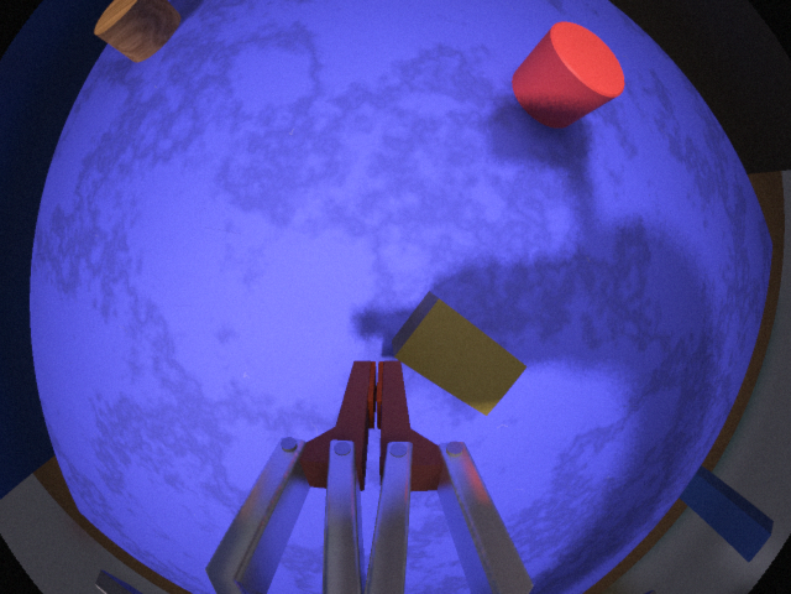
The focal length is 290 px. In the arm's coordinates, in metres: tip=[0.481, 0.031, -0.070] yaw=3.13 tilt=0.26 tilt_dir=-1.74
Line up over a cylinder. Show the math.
Cylinder: at (567, 76)
Spot straight below the gripper: (377, 356)
Offset right in the picture ≈ 0.077 m
Offset up in the picture ≈ 0.131 m
Picture right, in the arm's axes = (cos(yaw), sin(yaw)) = (cos(3.13), sin(3.13)) = (-1.000, 0.012)
Picture up, in the arm's axes = (-sin(yaw), cos(yaw)) = (-0.012, -1.000)
Move = offset right × picture right + offset up × picture up = 0.077 × (-1.000, 0.012) + 0.131 × (-0.012, -1.000) = (-0.079, -0.130) m
Target = tip + move = (0.481, 0.031) + (-0.079, -0.130) = (0.402, -0.099) m
Length of the move = √((-0.079)² + (-0.130)²) = 0.152 m
Lined up before moving (within 0.02 m)? 0.152 ≥ 0.02, so no
